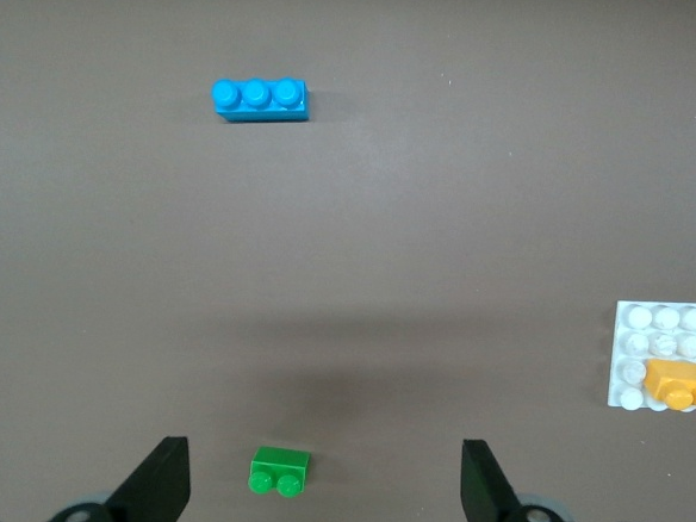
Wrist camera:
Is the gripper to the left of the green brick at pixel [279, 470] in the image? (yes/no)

No

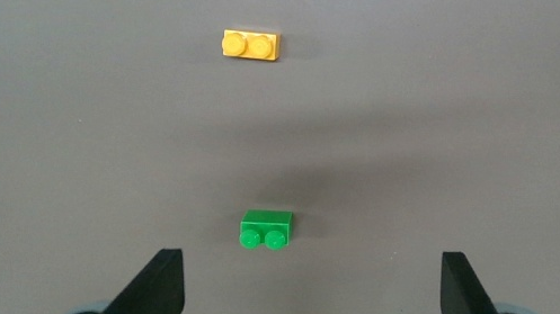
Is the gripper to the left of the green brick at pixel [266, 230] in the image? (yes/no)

No

